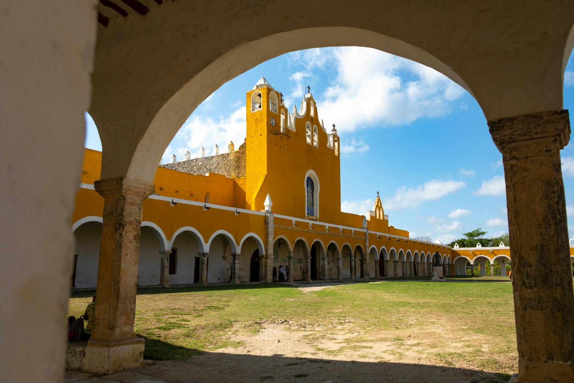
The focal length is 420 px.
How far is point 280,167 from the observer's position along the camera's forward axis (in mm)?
24629

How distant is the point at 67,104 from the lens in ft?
2.56

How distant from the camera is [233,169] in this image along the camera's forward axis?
25714mm

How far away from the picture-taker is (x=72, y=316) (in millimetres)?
4894

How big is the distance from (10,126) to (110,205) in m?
3.98

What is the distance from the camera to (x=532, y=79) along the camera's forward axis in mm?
2865

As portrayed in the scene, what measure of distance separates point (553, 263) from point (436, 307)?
24.0 feet

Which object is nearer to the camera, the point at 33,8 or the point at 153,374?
the point at 33,8

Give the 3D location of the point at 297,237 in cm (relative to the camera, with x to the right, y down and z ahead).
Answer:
(56, 245, 2268)

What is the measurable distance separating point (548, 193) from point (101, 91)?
4.35 m

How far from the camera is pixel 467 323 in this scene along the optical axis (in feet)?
22.8

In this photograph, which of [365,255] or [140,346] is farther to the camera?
[365,255]

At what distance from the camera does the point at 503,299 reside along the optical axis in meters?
11.4

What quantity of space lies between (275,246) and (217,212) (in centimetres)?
570

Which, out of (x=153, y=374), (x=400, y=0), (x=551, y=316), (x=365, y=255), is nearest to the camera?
(x=551, y=316)

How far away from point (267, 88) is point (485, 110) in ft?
71.8

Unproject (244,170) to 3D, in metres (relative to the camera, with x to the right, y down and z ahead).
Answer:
(-2.54, -1.27, 24.98)

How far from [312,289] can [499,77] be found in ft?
43.1

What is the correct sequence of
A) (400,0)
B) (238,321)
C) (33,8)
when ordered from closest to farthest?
1. (33,8)
2. (400,0)
3. (238,321)

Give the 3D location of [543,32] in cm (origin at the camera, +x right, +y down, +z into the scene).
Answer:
(173, -108, 285)

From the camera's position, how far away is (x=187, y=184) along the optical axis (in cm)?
2216

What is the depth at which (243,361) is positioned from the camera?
4.59m

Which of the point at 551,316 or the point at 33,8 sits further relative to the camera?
the point at 551,316
